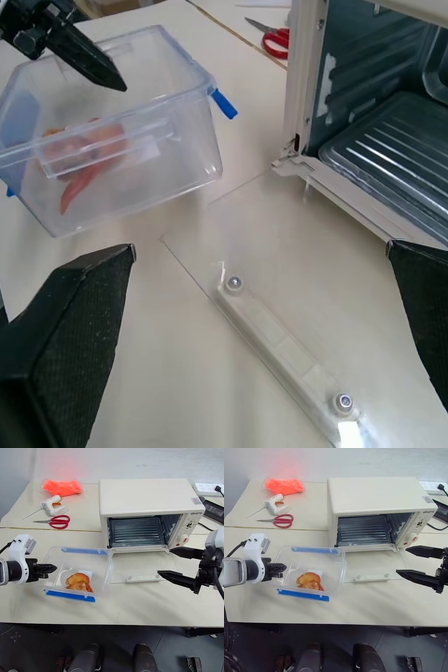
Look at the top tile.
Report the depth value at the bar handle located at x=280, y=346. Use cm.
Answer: Estimated at 25 centimetres.
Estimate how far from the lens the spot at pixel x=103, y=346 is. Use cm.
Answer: The depth is 8 centimetres.
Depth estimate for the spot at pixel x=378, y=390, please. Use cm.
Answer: That's 23 centimetres.
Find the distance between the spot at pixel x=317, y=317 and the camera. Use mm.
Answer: It's roughly 265 millimetres from the lens.
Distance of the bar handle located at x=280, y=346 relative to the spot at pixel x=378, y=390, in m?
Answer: Just about 0.07 metres.
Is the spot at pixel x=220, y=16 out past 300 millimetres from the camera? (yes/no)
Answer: Yes.
